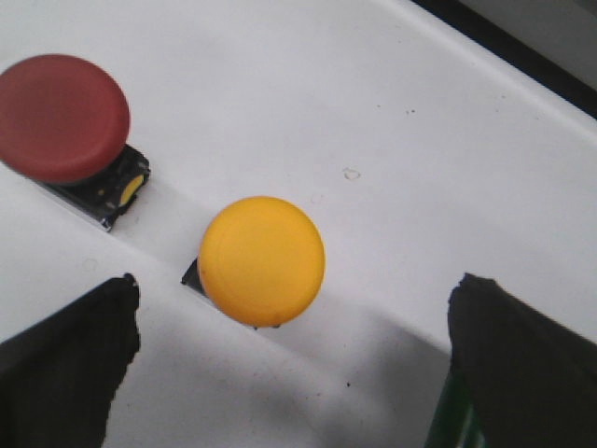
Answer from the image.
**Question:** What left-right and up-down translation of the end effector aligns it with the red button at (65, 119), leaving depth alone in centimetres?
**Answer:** 6.6 left, then 4.8 up

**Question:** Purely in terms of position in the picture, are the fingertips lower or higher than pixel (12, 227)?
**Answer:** lower

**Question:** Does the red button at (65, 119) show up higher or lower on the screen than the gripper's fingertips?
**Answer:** higher

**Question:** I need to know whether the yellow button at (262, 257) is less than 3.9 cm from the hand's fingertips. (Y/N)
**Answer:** Y

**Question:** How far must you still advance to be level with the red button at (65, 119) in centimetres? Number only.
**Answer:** 3.6

